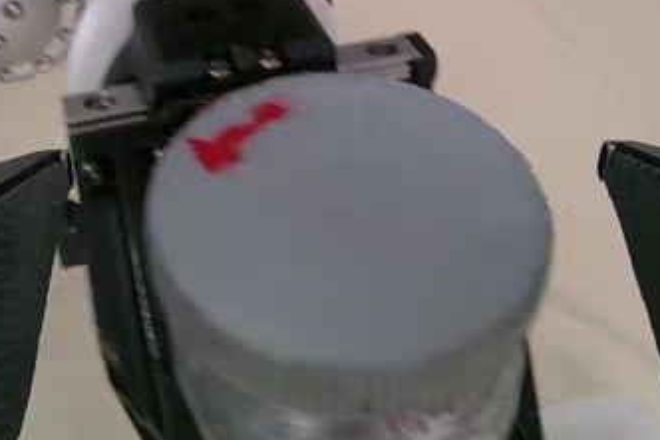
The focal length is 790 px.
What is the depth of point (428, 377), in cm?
7.6
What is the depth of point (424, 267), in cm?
8.2
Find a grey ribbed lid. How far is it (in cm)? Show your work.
Location: (354, 259)
Edges: (150, 241), (549, 241)
Apparent size = 549 − 150 = 399 px
True size ≈ 4.4 cm
Depth = focal length × true size ÷ apparent size = 790 × 4.4 ÷ 399 = 8.7 cm
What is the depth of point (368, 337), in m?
0.076
